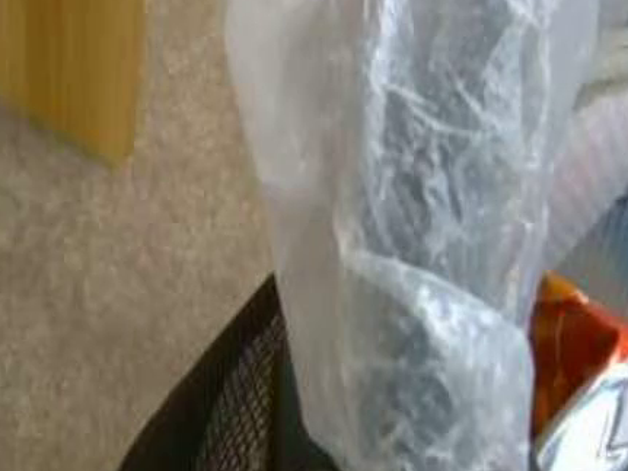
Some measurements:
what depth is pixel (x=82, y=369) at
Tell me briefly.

Depth: 477 mm.

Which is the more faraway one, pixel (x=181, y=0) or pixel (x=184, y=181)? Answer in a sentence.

I'd go with pixel (x=181, y=0).

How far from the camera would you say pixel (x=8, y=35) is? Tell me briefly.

Maybe 561 mm.

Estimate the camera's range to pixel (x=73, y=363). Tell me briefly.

Roughly 478 mm from the viewpoint.

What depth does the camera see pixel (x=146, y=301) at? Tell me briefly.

Close to 524 mm.

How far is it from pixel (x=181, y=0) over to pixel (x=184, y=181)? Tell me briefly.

About 207 mm apart.

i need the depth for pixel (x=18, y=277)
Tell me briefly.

Approximately 503 mm.

